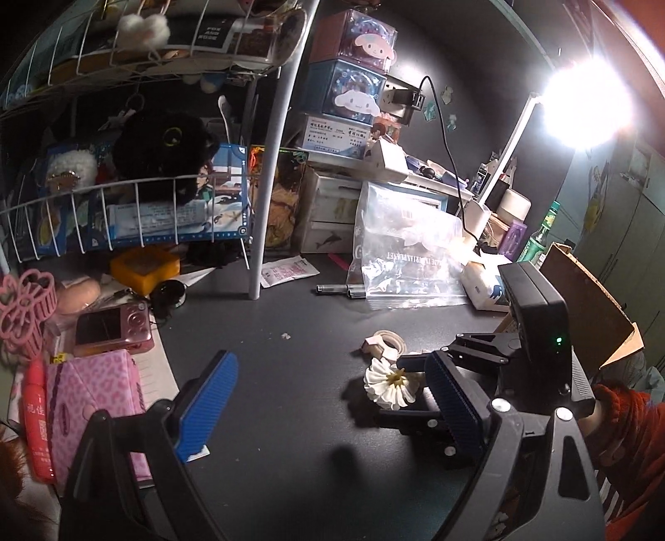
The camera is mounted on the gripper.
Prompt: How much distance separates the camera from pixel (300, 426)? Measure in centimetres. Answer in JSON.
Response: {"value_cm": 18.4}

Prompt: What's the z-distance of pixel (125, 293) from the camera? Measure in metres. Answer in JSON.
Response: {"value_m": 0.204}

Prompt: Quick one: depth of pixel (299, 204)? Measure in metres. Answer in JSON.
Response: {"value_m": 0.342}

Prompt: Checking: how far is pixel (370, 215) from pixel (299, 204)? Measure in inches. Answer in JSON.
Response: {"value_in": 3.9}

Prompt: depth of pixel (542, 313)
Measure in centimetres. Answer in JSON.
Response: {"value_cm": 9.8}

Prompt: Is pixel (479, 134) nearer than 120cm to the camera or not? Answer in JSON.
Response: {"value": true}

